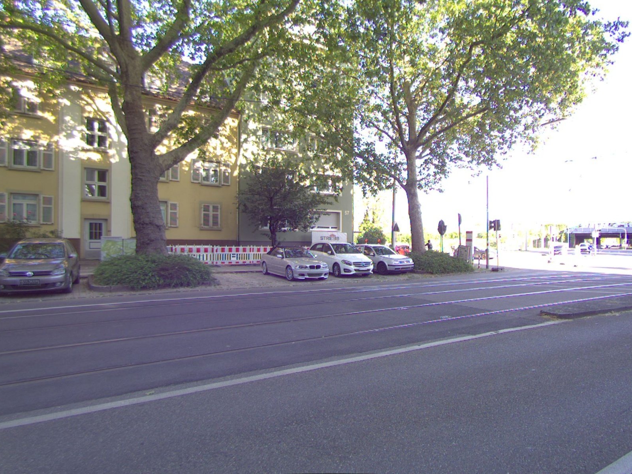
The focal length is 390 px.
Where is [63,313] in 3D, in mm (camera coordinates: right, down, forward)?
(-4842, 1416, 7718)

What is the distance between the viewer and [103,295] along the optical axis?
10890 millimetres

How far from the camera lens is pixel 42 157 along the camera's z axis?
22711 millimetres

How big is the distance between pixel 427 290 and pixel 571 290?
4.21m

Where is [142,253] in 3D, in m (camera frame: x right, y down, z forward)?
(-6.10, 0.57, 14.03)

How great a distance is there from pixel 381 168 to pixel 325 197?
34.2 feet

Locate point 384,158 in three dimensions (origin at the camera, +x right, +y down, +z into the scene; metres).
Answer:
(3.69, -4.01, 20.73)

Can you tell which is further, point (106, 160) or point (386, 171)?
point (106, 160)

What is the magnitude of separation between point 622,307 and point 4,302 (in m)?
14.0

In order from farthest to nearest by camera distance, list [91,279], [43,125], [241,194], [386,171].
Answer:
[241,194], [43,125], [386,171], [91,279]

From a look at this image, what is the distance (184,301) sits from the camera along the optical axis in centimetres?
920

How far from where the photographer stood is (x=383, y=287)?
1172 cm

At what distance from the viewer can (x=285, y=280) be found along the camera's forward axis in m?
15.2

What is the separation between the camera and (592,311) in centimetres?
770

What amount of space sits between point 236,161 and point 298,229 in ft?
22.0

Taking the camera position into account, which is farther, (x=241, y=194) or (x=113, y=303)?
(x=241, y=194)

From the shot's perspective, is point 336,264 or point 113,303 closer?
point 113,303

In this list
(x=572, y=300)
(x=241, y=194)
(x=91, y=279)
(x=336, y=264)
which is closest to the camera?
(x=572, y=300)

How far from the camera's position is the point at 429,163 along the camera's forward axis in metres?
25.7

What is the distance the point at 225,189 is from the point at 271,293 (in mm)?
18700

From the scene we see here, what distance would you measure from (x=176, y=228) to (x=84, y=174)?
8967 mm

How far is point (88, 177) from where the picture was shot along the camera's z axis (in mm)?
29311

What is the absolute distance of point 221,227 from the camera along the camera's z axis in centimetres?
2784
